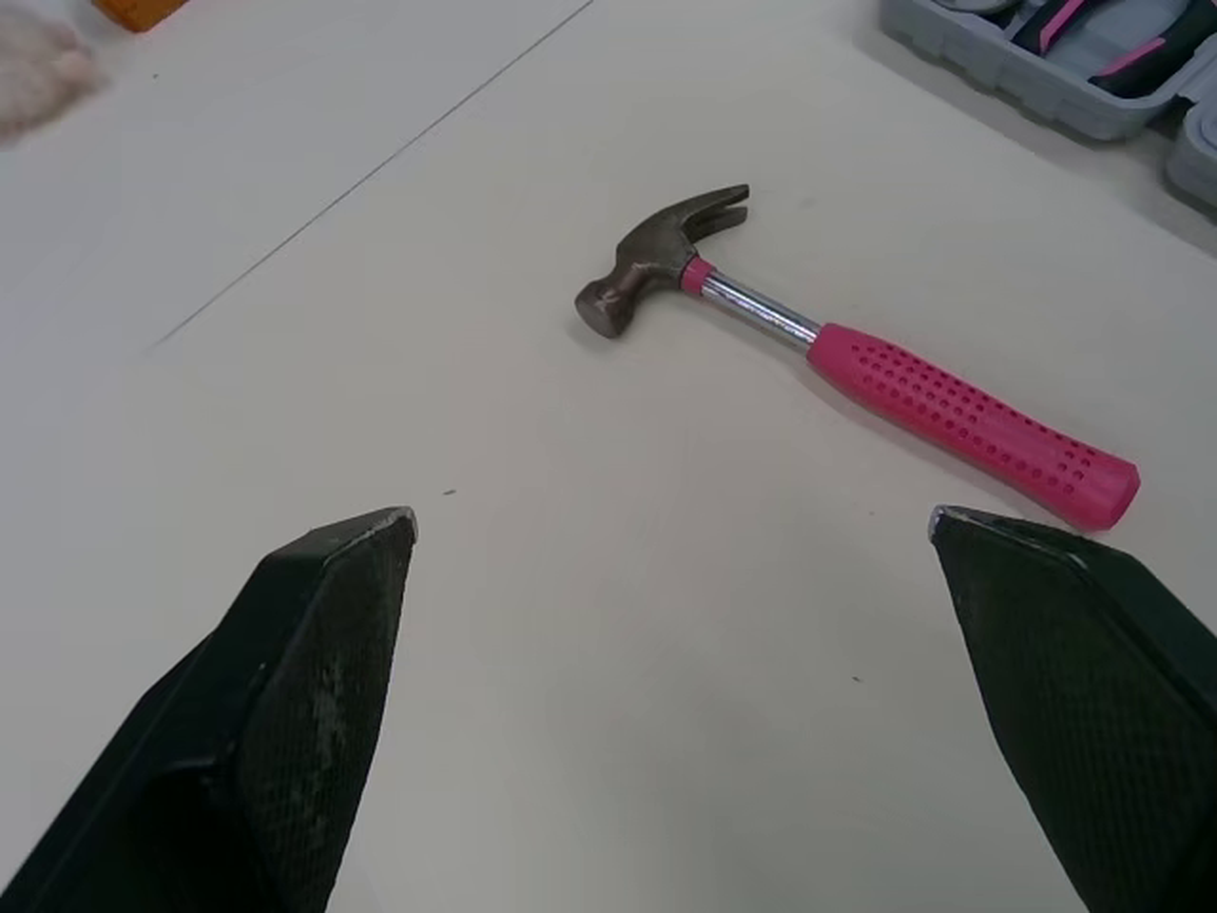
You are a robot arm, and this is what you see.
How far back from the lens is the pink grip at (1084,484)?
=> Close to 21.2 cm.
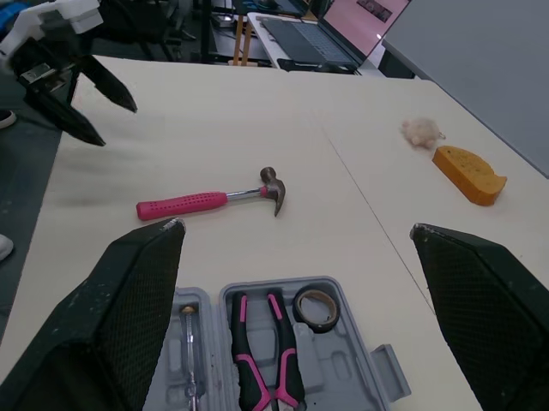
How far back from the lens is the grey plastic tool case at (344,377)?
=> Close to 27.1 cm.
